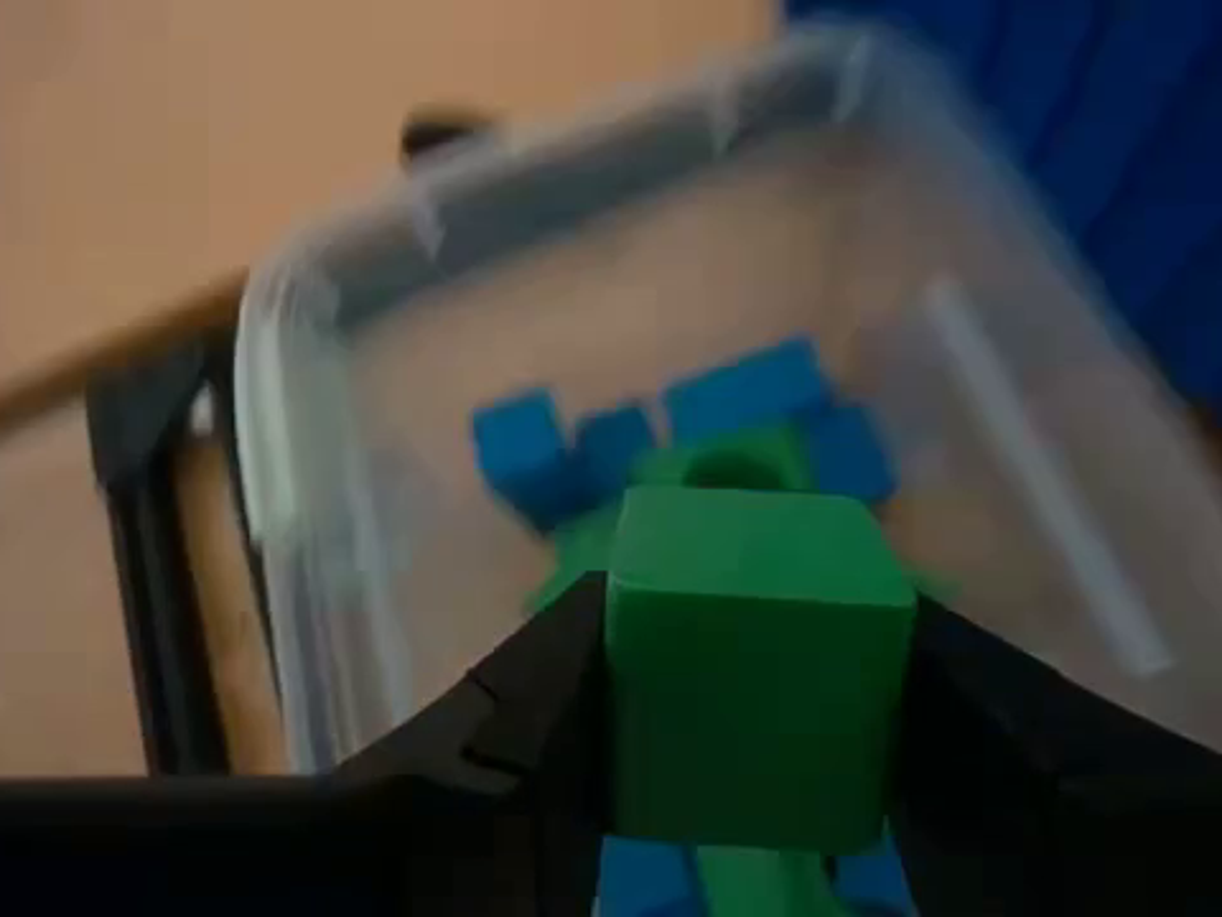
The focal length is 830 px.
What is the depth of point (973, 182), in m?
0.330
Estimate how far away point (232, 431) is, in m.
0.363
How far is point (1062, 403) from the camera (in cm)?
31.8
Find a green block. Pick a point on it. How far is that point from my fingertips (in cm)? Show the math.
Where the fingertips would meet: at (739, 610), depth ≈ 11.0 cm
Green block: at (762, 599), depth ≈ 8.0 cm
Forward = object depth − fingertip depth = 8.0 − 11.0 = -3.0 cm
Right of the fingertips ≈ 0.0 cm
Down from the fingertips ≈ -0.6 cm
Straight-line distance = √(forward² + right² + down²) = √((-3.0)² + 0.0² + (-0.6)²) = 3.1 cm
